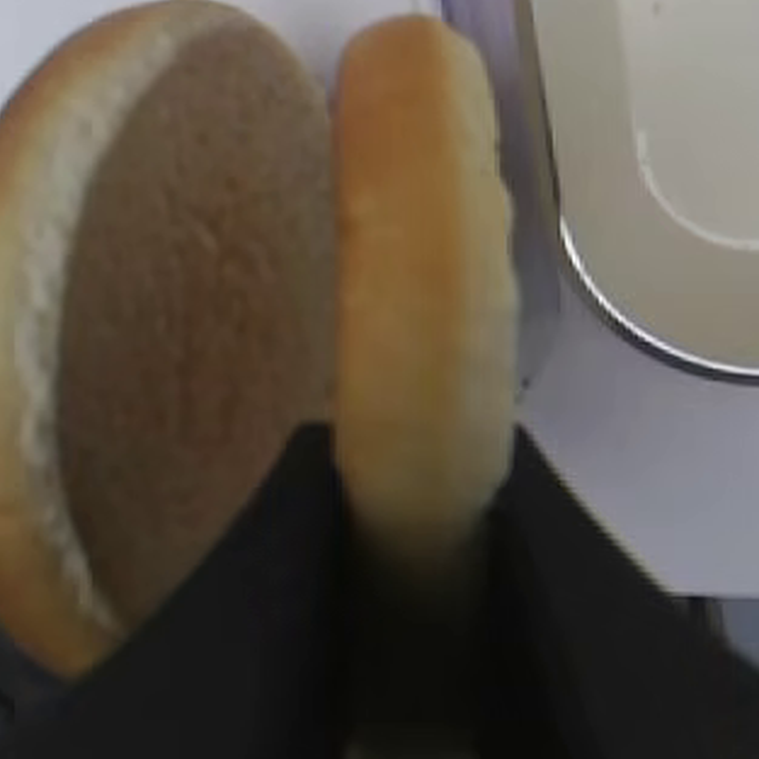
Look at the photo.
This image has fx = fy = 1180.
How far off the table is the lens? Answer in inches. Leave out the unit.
7.2
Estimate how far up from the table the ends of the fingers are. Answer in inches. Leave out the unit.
3.5
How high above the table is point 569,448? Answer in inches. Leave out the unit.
0.0
